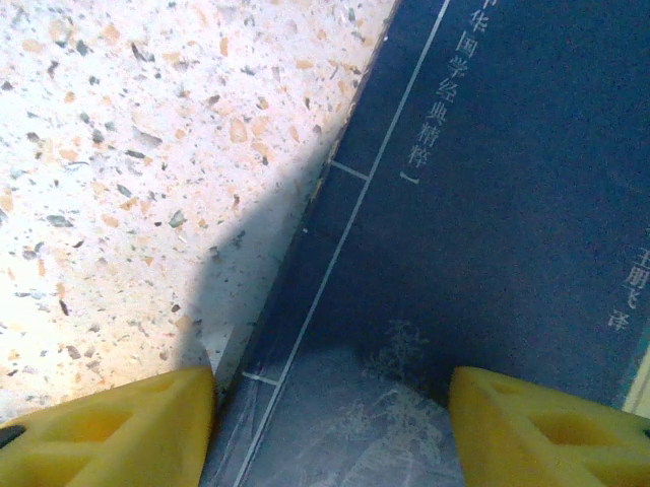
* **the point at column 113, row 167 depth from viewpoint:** 7.7 centimetres.
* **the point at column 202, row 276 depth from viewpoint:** 8.7 centimetres.
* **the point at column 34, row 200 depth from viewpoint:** 7.3 centimetres.
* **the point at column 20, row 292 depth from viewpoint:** 7.6 centimetres.
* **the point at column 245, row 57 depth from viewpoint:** 8.0 centimetres.
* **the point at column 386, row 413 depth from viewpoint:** 9.2 centimetres.
